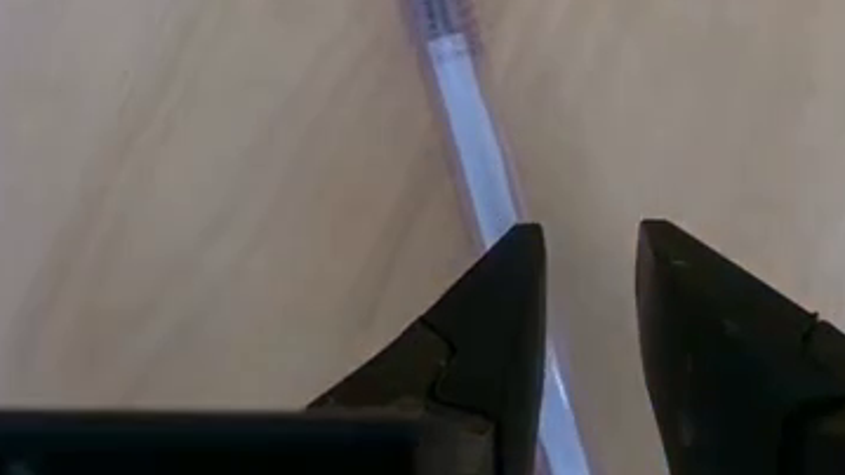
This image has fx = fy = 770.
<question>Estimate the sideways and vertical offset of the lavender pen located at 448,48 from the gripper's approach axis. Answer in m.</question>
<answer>0.018m to the left; 0.027m up</answer>
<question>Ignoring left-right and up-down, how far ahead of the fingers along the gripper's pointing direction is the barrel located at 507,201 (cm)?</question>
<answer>0.7cm</answer>
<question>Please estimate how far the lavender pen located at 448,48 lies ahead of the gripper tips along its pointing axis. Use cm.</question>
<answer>1.5cm</answer>
